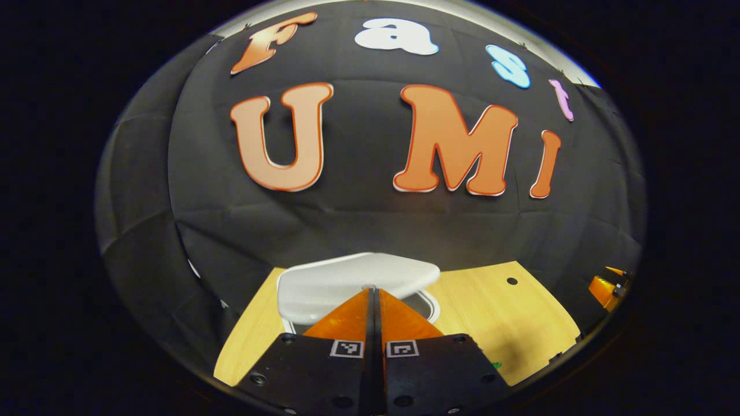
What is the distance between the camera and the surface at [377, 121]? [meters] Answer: roughly 0.389 m
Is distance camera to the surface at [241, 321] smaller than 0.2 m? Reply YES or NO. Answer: NO
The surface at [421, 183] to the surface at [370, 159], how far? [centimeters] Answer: roughly 15.0 cm
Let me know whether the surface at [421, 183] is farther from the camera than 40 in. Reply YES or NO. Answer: NO
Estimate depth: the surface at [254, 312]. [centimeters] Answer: roughly 46.2 cm
